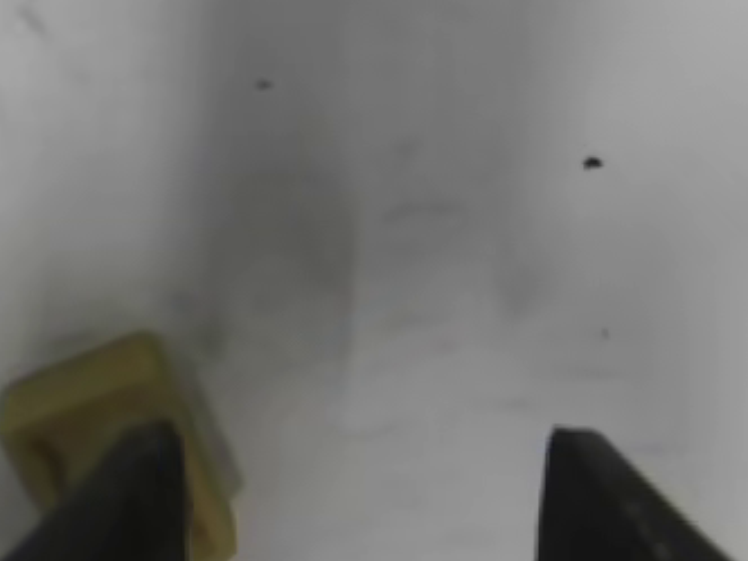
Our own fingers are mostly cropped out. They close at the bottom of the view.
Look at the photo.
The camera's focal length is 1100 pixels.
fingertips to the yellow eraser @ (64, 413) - 4.9 cm.
